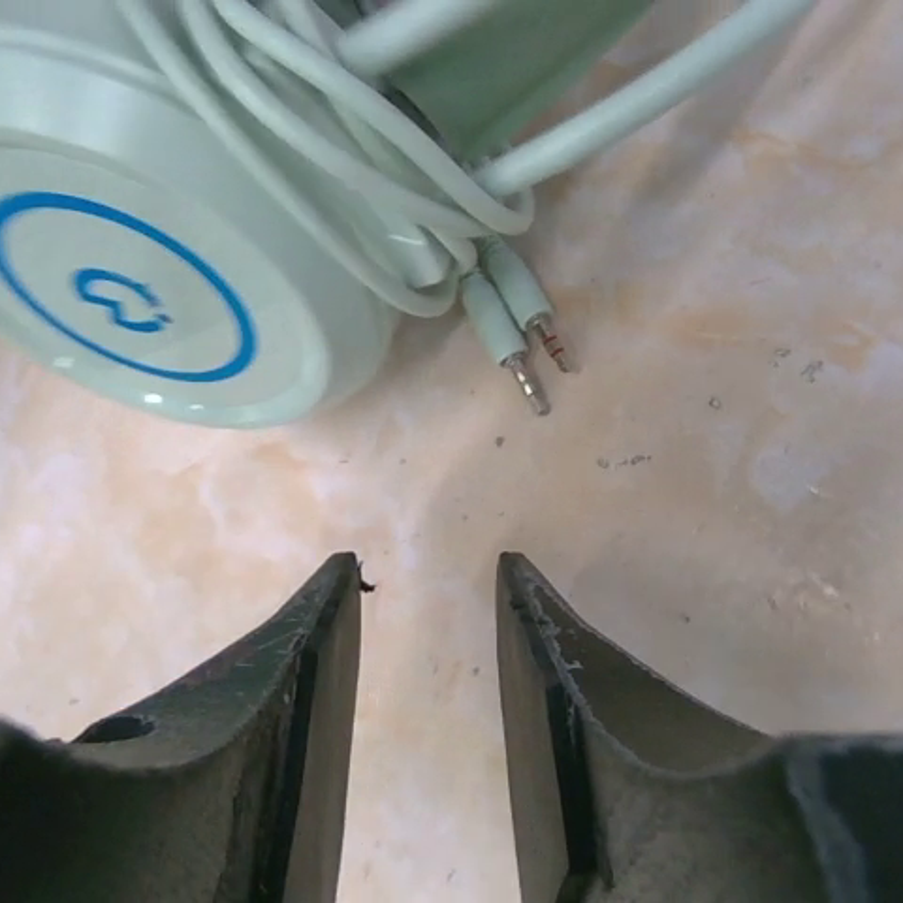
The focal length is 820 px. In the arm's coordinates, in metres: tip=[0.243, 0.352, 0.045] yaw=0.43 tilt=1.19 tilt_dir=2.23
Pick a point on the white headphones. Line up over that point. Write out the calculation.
White headphones: pixel (183, 196)
Going straight down, the gripper lands at: (516, 586)
Gap right in the picture ≈ -0.013 m
Gap up in the picture ≈ 0.052 m
Picture right, in the arm's axes = (cos(yaw), sin(yaw)) = (cos(0.43), sin(0.43)) = (0.909, 0.417)
Picture up, in the arm's axes = (-sin(yaw), cos(yaw)) = (-0.417, 0.909)
Move = gap right × picture right + gap up × picture up = -0.013 × (0.909, 0.417) + 0.052 × (-0.417, 0.909) = (-0.034, 0.042) m
Target = tip + move = (0.243, 0.352) + (-0.034, 0.042) = (0.209, 0.394) m
Distance to move = √((-0.034)² + 0.042²) = 0.054 m
Lined up already (within 0.02 m)? 0.054 ≥ 0.02, so no
